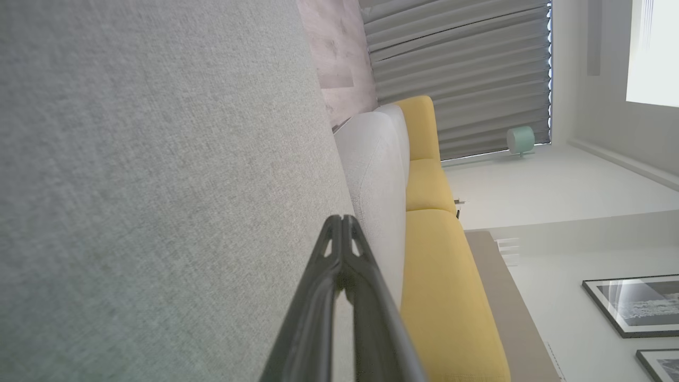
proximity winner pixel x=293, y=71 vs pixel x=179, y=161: Pixel x=179, y=161.
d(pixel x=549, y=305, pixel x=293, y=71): 194 centimeters.
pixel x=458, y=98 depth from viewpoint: 325 centimeters.
